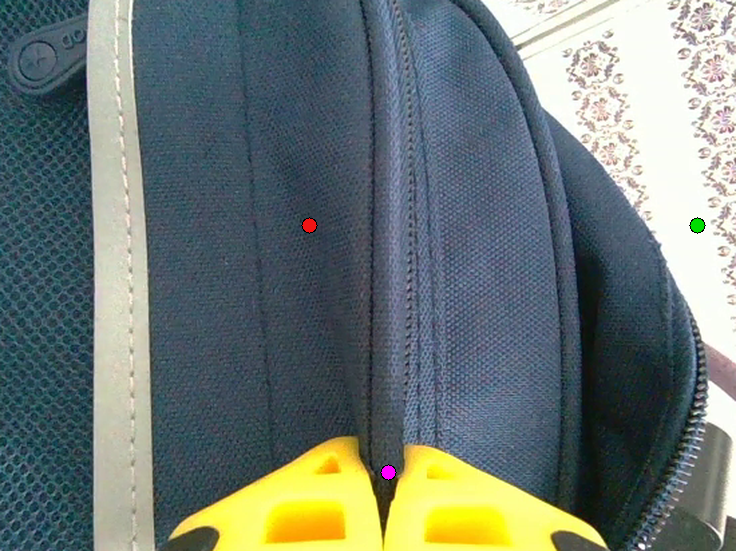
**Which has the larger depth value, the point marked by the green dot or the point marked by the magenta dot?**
the point marked by the green dot

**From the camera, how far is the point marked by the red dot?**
approx. 4.3 inches

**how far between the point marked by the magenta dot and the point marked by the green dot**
approx. 26.9 inches

